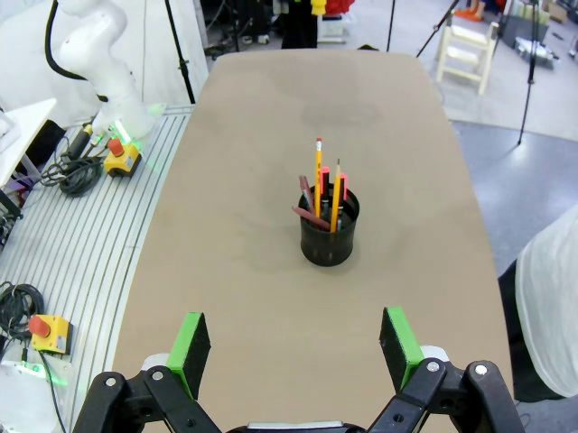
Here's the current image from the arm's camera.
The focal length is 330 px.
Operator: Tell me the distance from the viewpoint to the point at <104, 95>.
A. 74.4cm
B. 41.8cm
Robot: A
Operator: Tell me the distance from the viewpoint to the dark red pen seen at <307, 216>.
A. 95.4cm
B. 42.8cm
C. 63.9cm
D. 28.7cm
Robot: B
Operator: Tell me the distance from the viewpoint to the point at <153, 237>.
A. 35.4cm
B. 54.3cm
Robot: B
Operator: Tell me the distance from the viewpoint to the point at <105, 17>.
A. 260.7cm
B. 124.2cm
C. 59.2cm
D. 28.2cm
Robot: C
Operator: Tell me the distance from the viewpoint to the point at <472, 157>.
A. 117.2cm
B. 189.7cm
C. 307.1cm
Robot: B
